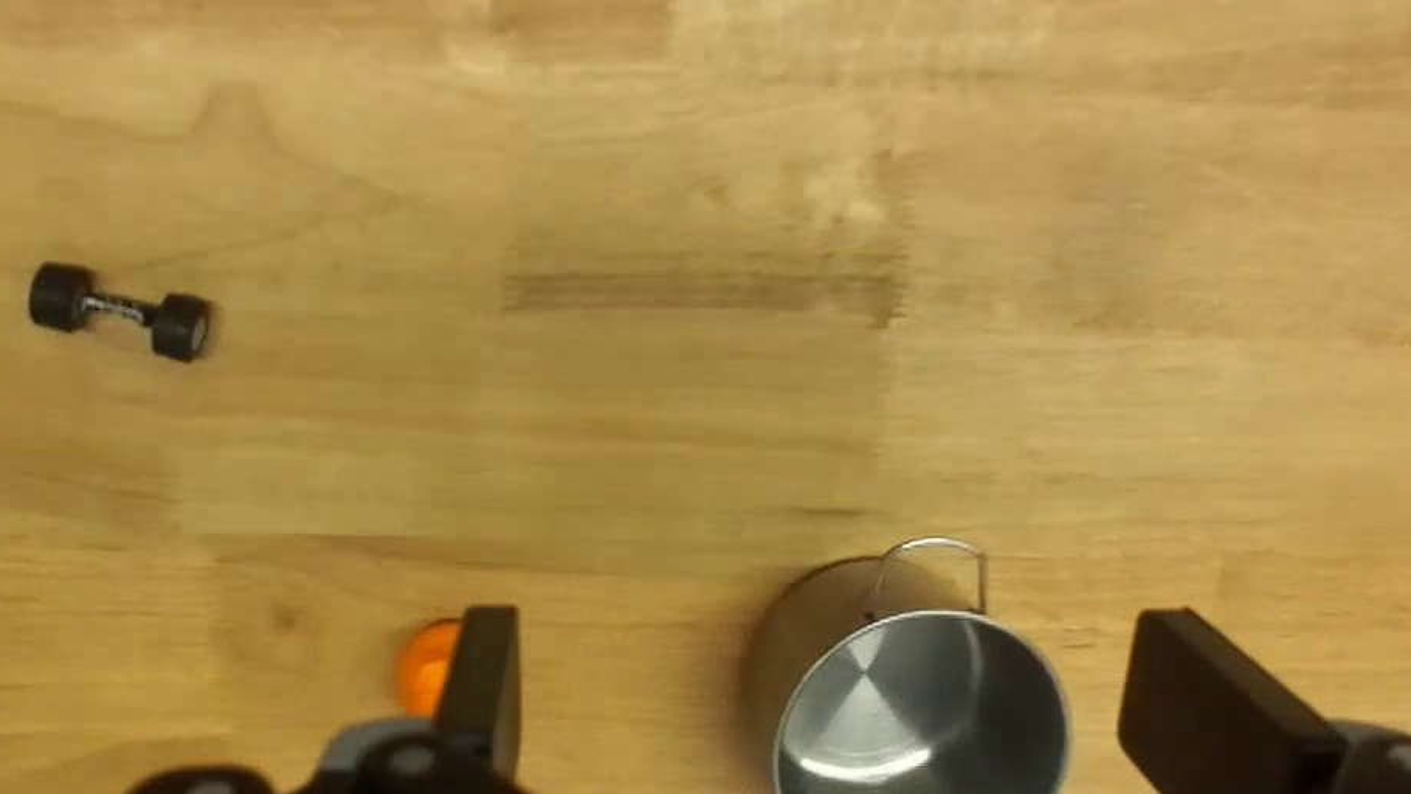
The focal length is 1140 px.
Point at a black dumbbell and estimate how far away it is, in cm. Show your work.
Position in the image: (64, 301)
Endpoints: (30, 289), (207, 333)
Apparent span = sqrt((207 - 30)^2 + (333 - 289)^2) = 182 px
Real span ≈ 5.6 cm
Depth = focal length * real span / apparent span = 1140 * 5.6 / 182 = 35.1 cm
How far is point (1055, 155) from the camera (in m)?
0.374
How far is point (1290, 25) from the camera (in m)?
0.366
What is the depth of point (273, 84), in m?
0.356
